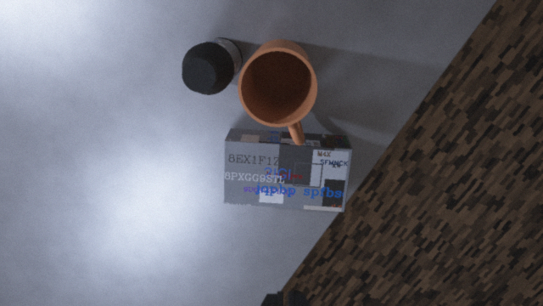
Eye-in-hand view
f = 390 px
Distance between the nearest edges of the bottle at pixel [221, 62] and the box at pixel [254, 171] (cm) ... 6
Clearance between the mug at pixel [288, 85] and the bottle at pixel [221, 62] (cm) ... 1
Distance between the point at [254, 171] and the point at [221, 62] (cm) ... 14
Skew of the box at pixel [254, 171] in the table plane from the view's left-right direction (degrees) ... 3
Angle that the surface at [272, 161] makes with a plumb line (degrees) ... 90
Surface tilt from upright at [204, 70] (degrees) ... 90
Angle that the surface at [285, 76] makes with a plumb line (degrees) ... 90
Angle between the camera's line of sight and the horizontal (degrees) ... 70
